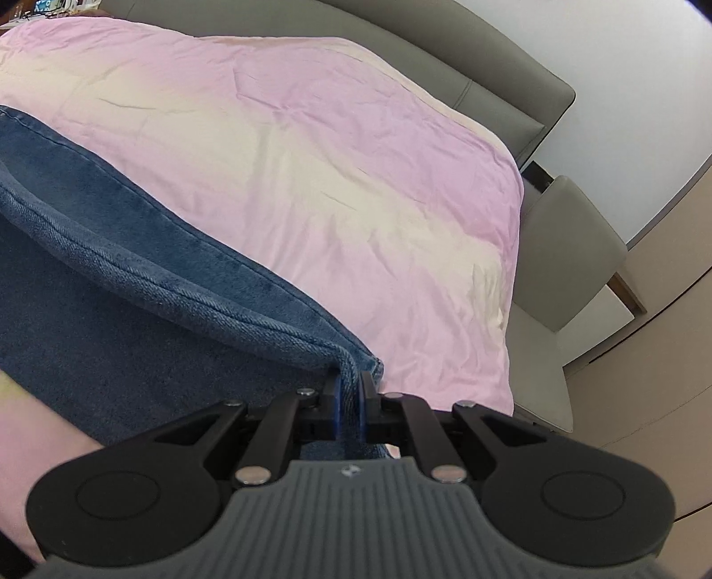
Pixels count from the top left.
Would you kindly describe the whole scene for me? A black gripper reaches over a bed covered with a soft pink and pale yellow sheet. A piece of blue denim-like fabric lies spread across the bed, with one edge raised at the gripper. Grey padded panels border the bed, and there is a white wall and a beige surface on the right.
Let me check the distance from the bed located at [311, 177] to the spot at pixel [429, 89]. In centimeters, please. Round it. about 74cm
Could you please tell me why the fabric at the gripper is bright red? The fabric at the gripper is actually blue, not bright red.
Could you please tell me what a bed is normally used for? A bed is normally used for sleeping or resting.
